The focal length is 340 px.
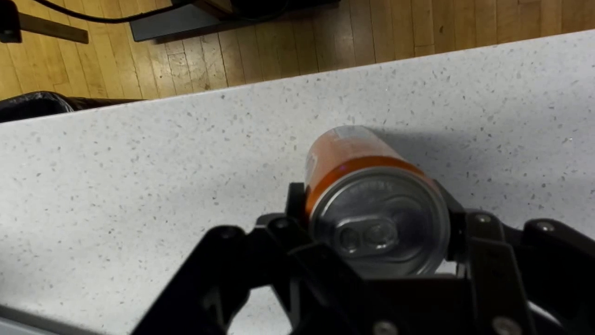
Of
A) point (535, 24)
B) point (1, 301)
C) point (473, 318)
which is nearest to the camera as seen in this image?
point (473, 318)

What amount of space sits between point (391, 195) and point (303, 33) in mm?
1063

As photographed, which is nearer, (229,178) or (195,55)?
(229,178)

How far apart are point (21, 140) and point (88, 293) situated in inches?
4.94

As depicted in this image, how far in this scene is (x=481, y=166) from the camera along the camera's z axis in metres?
0.22

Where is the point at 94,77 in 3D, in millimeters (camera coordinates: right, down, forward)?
(-713, -314, 1184)

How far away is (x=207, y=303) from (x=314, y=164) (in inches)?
3.66

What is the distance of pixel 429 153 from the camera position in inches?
8.75

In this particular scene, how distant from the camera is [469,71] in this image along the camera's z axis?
20.8 cm

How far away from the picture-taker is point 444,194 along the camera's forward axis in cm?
14.5

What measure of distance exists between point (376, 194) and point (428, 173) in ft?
0.38

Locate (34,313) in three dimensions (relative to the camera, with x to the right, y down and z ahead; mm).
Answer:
(-215, 118, 276)

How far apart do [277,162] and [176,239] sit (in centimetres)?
9.7

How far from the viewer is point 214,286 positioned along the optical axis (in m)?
0.09

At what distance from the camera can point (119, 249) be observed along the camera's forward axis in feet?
0.84

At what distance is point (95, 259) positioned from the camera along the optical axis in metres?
0.26

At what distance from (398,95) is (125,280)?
0.24 m

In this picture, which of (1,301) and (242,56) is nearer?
(1,301)

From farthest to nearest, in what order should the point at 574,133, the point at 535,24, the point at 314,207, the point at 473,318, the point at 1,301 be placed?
the point at 535,24, the point at 1,301, the point at 574,133, the point at 314,207, the point at 473,318

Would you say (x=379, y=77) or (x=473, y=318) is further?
(x=379, y=77)

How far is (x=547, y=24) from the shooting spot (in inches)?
40.71

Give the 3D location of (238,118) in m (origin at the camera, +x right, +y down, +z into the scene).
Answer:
(-0.041, -0.033, 0.227)

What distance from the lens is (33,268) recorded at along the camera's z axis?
0.27 m
